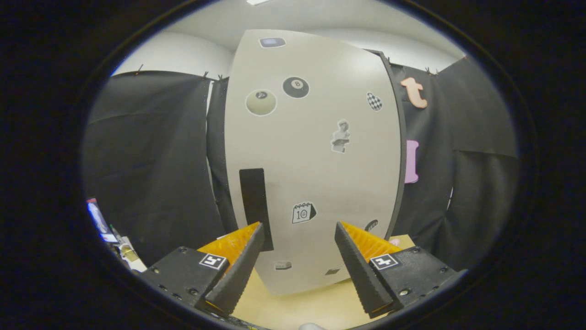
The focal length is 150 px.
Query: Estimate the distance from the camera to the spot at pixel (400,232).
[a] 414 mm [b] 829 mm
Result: [b] 829 mm
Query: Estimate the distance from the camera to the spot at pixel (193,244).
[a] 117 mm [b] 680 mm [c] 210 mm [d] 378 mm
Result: [b] 680 mm
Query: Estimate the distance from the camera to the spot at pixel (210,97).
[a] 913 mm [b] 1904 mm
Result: [a] 913 mm
